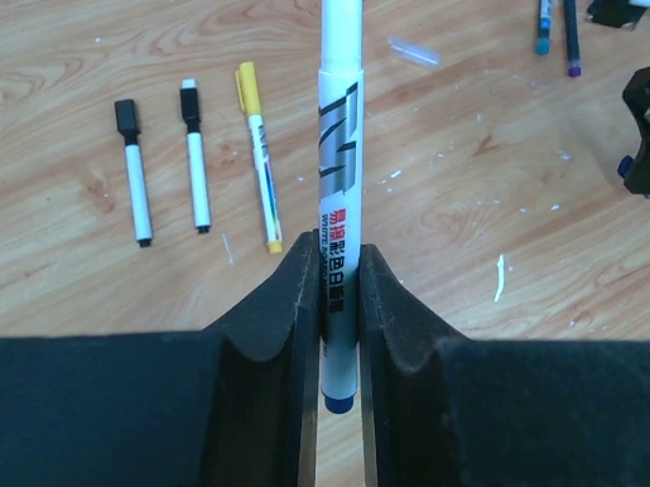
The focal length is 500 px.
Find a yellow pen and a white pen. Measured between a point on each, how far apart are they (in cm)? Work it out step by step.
Yellow pen: at (244, 76), depth: about 36.0 cm
White pen: at (340, 73), depth: about 10.3 cm
Gap in the image plane: about 9.2 cm
Depth gap = 36.0 - 10.3 = 25.7 cm
Distance = sqrt(gap in the image plane^2 + depth gap^2) = sqrt(9.2^2 + 25.7^2) = 27.3 cm
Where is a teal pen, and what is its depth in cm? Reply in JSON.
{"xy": [544, 20], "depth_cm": 40.3}
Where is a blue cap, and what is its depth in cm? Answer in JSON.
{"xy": [337, 405], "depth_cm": 13.4}
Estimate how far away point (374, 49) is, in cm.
38.8
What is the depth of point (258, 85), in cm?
37.0
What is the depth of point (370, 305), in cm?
9.3
